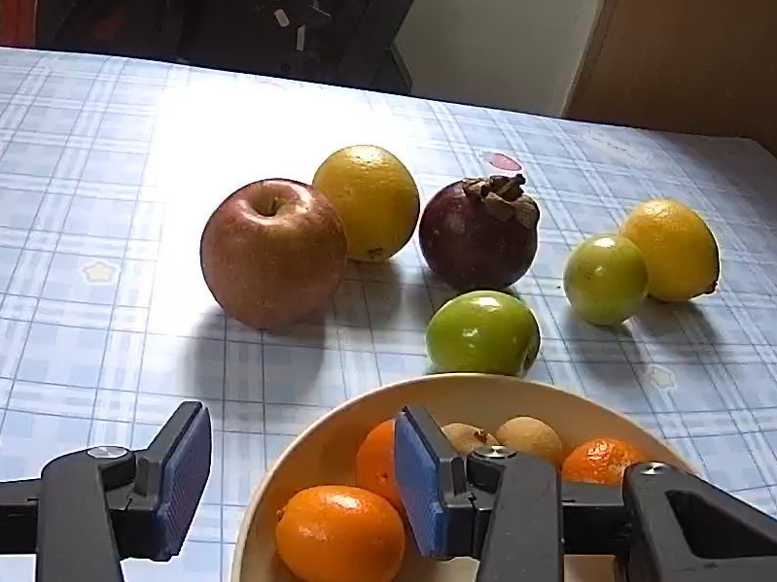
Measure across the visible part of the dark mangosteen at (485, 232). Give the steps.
True span: about 5.8 cm
Edge pixels: (417, 234), (537, 232)
Span in pixels = sqrt((537 - 417)^2 + (234 - 232)^2) = 120 px
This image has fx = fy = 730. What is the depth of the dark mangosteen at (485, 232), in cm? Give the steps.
Distance = focal length * true span / span in pixels = 730 * 5.8 / 120 = 35.3 cm
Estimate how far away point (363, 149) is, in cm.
35.4
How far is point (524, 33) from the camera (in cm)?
122.0
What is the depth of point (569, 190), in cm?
46.9
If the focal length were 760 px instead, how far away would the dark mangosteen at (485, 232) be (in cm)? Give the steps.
Distance = focal length * true span / span in pixels = 760 * 5.8 / 120 = 36.7 cm
